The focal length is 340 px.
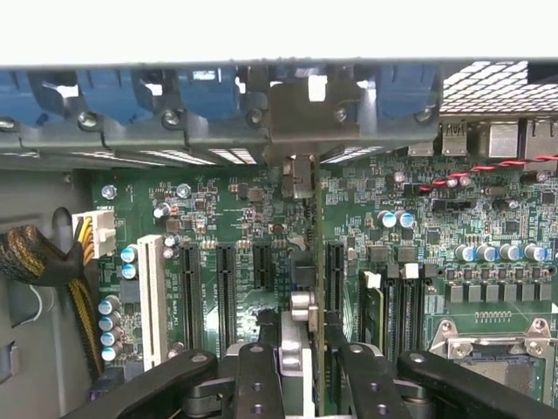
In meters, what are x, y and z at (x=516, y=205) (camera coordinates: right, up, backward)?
(0.127, 0.004, -0.181)

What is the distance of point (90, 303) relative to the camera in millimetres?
185

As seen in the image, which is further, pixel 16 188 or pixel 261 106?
pixel 16 188

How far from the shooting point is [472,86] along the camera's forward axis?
113 mm

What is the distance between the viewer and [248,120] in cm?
8.3

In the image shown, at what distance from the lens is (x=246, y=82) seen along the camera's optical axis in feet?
0.265

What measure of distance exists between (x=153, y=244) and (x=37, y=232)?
0.054 metres

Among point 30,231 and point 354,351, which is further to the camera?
point 30,231

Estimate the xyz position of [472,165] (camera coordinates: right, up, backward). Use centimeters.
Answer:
(10.9, 2.7, -19.2)

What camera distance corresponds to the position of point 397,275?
7.04 inches

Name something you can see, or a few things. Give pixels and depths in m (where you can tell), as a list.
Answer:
- gpu (319, 262)
- green motherboard (235, 218): 0.193 m

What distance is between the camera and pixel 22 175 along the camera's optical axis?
14.7cm

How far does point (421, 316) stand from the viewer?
19.7 cm

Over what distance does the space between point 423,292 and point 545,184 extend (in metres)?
0.094

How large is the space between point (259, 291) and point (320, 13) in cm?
17.1

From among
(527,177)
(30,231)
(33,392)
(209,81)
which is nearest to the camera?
(209,81)

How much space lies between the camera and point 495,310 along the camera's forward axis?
20.0 cm

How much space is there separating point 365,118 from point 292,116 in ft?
0.058
